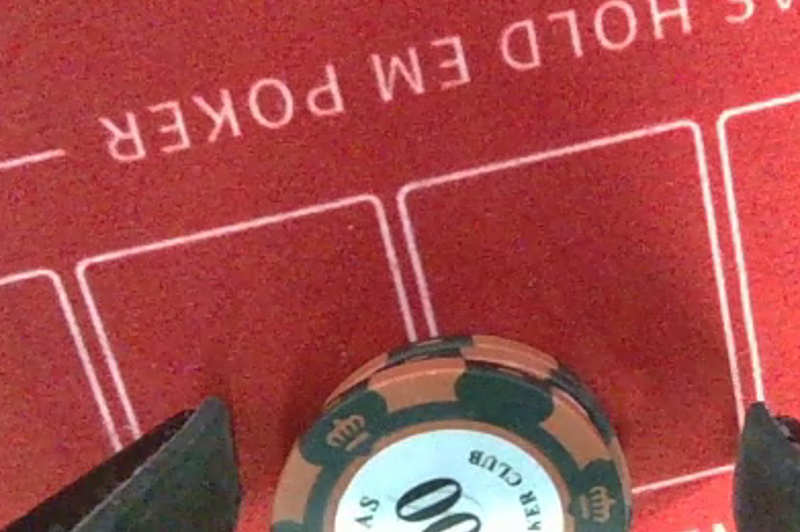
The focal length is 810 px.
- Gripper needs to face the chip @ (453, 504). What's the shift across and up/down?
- 0.4 centimeters to the left, 0.0 centimeters down
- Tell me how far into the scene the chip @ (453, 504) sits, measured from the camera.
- roughly 8.9 centimeters
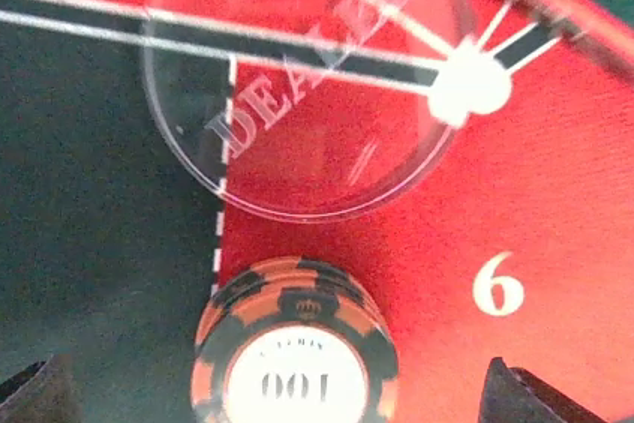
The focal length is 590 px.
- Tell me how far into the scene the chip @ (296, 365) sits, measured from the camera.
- roughly 11.1 centimeters
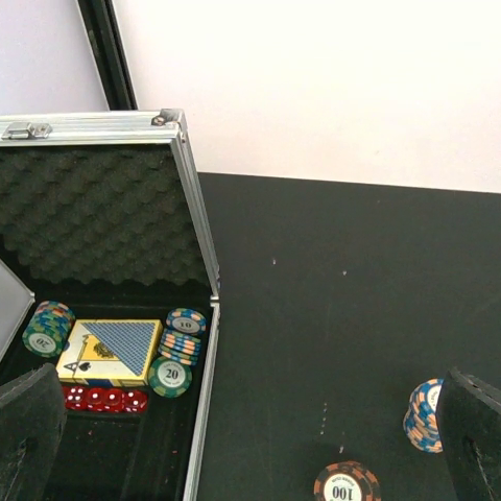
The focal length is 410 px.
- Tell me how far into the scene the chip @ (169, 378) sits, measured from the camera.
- roughly 37.2 centimeters
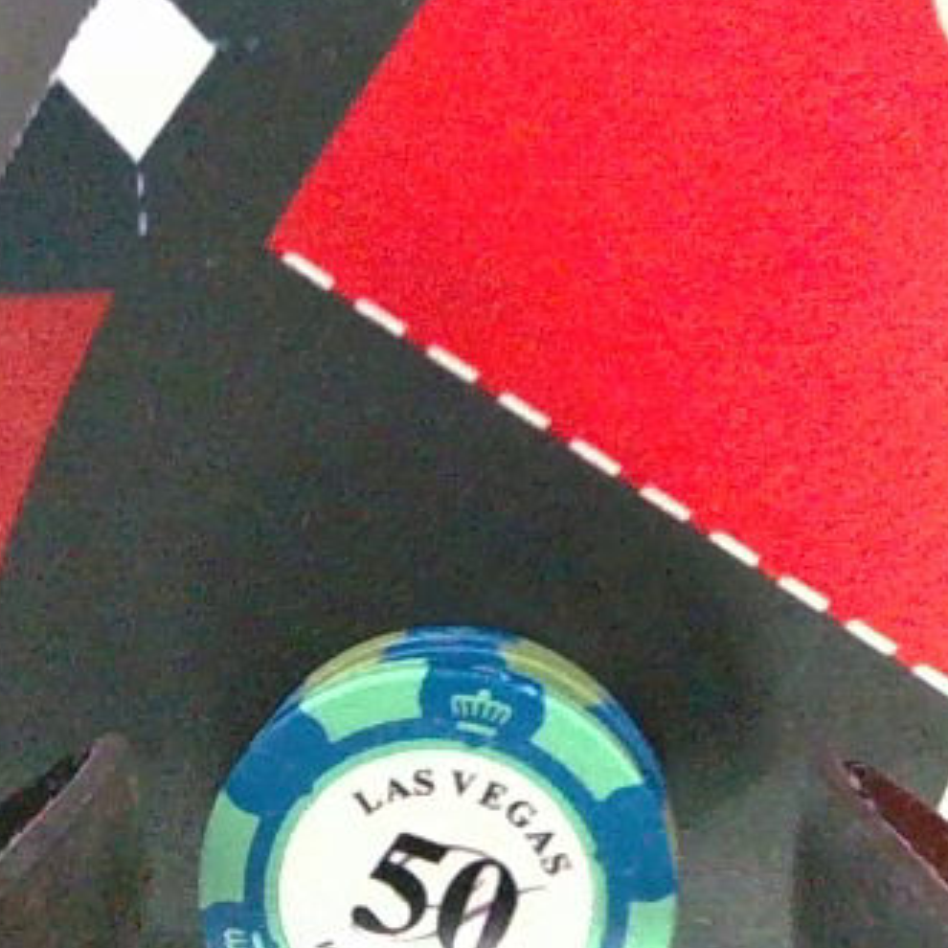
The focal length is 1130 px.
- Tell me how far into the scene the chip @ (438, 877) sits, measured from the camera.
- roughly 9.2 centimeters
